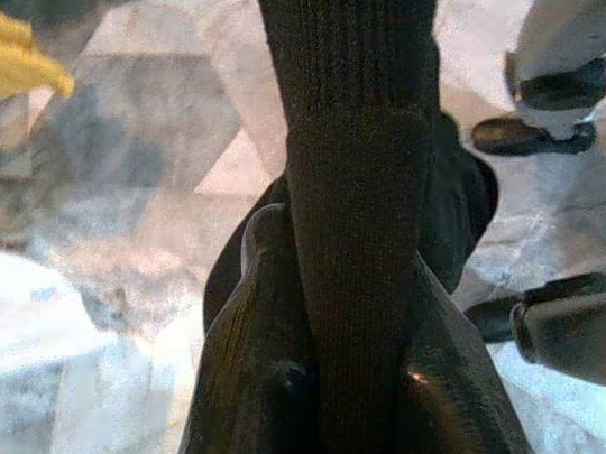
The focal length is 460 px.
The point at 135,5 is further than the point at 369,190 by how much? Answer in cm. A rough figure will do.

95 cm.

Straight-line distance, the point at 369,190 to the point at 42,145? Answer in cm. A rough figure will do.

115 cm.

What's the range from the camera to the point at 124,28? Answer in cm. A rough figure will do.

101 cm.

